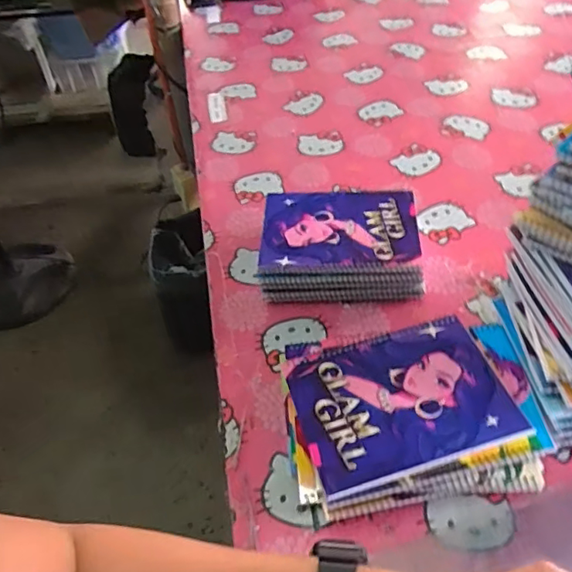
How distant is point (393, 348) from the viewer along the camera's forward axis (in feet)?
1.90

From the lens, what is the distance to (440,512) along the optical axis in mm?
511

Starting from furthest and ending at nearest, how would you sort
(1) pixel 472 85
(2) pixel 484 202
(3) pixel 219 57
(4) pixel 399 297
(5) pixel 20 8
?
(5) pixel 20 8 → (3) pixel 219 57 → (1) pixel 472 85 → (2) pixel 484 202 → (4) pixel 399 297

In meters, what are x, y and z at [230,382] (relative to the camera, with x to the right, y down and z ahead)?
(-0.063, 0.109, 0.630)

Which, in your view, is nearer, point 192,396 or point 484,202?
point 484,202

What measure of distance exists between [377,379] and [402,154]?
477mm

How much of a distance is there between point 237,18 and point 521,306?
107.9 cm

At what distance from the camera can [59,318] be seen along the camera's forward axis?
5.893 feet

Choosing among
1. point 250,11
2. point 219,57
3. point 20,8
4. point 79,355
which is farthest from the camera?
point 20,8

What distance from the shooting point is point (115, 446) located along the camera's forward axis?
1.57 m

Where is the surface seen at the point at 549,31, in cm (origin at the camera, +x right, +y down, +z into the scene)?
(56.0, -54.1, 117.7)

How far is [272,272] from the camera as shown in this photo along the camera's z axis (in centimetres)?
67.1

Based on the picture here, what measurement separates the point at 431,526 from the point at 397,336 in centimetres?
18.6

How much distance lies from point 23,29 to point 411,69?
6.364 ft

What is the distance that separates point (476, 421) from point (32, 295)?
1.71 metres

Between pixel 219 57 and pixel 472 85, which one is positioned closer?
pixel 472 85

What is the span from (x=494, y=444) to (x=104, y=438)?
1337 millimetres

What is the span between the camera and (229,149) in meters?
0.96

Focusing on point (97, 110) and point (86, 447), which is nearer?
point (86, 447)

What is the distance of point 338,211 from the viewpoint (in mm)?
721

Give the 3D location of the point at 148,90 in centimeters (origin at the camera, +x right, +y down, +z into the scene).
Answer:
(-50.9, -72.1, 204.7)

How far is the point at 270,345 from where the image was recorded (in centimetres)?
66.3

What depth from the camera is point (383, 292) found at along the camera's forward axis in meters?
0.68
